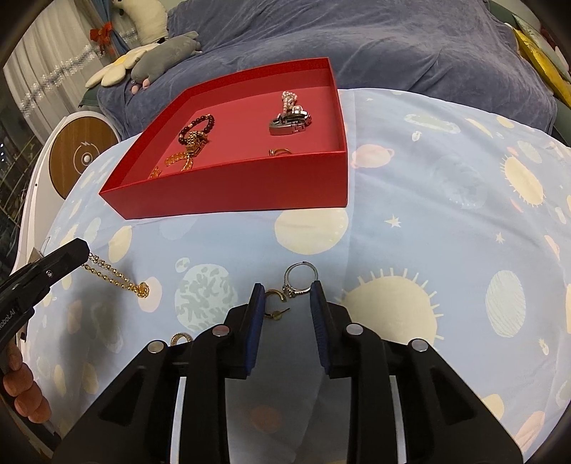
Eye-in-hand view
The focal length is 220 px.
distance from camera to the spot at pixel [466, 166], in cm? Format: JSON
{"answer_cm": 14.2}
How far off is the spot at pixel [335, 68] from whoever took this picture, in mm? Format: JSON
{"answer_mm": 540}
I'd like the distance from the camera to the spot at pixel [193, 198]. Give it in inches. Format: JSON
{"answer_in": 6.3}
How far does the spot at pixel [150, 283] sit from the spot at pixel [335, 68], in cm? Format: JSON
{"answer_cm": 73.0}
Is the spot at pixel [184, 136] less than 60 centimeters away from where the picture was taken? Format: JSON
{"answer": true}
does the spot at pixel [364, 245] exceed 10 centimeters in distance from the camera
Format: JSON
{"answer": true}
